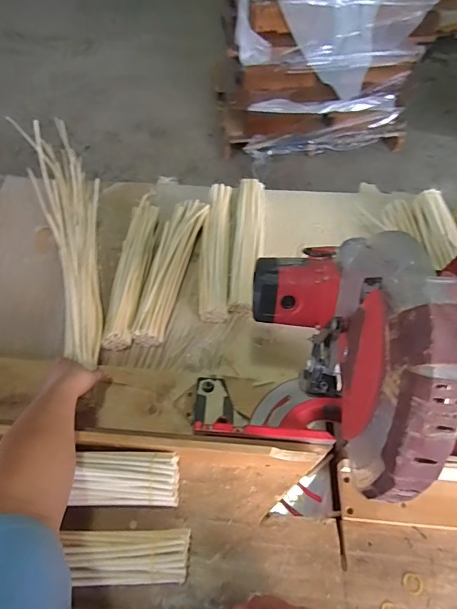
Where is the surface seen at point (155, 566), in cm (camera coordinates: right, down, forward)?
(-8.5, 30.3, 45.9)

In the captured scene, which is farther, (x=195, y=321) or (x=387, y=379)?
(x=195, y=321)

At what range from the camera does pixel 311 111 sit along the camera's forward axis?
87.75 inches

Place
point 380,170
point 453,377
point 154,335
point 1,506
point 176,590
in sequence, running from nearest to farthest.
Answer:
point 453,377 → point 1,506 → point 176,590 → point 154,335 → point 380,170

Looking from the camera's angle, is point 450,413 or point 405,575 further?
point 405,575

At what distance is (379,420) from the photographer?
1.248 feet

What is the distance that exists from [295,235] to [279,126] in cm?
150.0

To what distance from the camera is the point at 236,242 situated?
0.95m

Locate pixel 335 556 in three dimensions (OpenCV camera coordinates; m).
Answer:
(0.137, 0.327, 0.528)

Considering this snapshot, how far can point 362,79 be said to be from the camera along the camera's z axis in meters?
2.10

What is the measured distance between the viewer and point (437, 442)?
33.3cm

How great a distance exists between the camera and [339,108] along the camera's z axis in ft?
7.28

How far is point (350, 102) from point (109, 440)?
2192mm

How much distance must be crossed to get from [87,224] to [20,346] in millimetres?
321

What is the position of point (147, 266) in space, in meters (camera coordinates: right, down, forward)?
(-0.181, -0.083, 0.903)

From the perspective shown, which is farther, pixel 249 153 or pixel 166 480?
pixel 249 153

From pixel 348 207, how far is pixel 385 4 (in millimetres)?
1284

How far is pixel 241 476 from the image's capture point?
1.897ft

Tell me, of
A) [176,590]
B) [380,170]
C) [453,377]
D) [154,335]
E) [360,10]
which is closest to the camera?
[453,377]

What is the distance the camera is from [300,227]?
104.7cm

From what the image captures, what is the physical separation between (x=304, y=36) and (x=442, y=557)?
2.06 metres

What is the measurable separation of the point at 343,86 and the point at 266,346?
5.922 feet

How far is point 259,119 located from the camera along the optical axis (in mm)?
2297
